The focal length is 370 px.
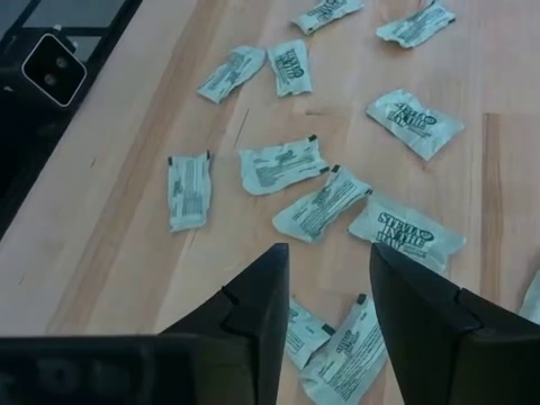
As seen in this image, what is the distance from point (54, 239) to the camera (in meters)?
0.265

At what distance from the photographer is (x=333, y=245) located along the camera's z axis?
217mm

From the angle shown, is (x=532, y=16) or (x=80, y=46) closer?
(x=532, y=16)

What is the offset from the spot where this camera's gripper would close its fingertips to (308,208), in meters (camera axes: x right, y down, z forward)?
(0.004, -0.014, 0.118)

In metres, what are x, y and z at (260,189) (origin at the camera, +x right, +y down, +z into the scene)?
(-0.006, -0.009, 0.243)

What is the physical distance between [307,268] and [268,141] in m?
0.098

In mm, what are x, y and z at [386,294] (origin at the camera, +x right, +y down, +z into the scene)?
(30, 24, 92)

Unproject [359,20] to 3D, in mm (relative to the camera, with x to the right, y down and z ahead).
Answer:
(74, -151, 297)

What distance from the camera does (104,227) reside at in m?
0.260

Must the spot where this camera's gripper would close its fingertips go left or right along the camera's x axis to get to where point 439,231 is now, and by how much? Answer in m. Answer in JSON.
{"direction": "right", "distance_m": 0.075}

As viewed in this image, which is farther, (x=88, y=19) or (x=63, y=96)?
(x=88, y=19)

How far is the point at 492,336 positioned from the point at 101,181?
0.276 m

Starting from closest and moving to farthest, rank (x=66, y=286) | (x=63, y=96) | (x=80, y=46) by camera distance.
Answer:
(x=66, y=286), (x=63, y=96), (x=80, y=46)

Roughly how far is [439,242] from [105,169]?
0.237 meters

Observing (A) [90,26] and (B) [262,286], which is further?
(A) [90,26]

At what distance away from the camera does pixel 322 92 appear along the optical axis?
27.1 cm

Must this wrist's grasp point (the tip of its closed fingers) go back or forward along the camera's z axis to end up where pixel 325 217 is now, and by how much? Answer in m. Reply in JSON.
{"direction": "forward", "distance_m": 0.112}

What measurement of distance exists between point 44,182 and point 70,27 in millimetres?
181

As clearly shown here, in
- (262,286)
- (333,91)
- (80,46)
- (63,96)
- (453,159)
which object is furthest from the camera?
(80,46)

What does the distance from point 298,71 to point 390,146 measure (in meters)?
0.097

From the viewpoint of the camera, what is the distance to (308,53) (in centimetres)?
29.2

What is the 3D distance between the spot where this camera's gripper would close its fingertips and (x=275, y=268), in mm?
28

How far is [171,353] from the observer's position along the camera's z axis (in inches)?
1.41

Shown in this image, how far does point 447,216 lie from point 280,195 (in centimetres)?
10.3

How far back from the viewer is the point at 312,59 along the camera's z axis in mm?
289

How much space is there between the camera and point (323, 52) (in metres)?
0.289

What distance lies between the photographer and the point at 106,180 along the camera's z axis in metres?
0.279
